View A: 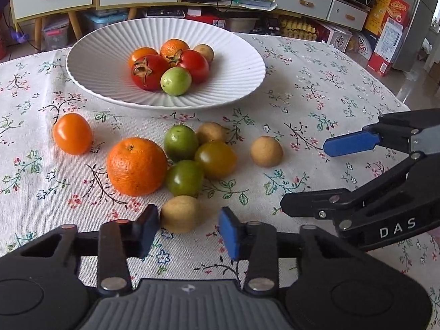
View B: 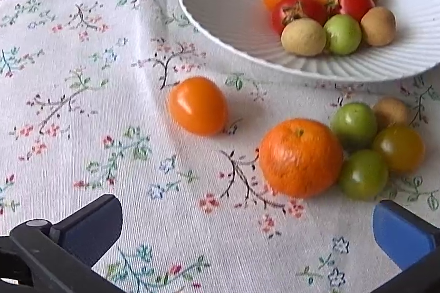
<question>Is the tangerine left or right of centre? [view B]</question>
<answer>right</answer>
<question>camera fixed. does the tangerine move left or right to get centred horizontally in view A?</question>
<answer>right</answer>
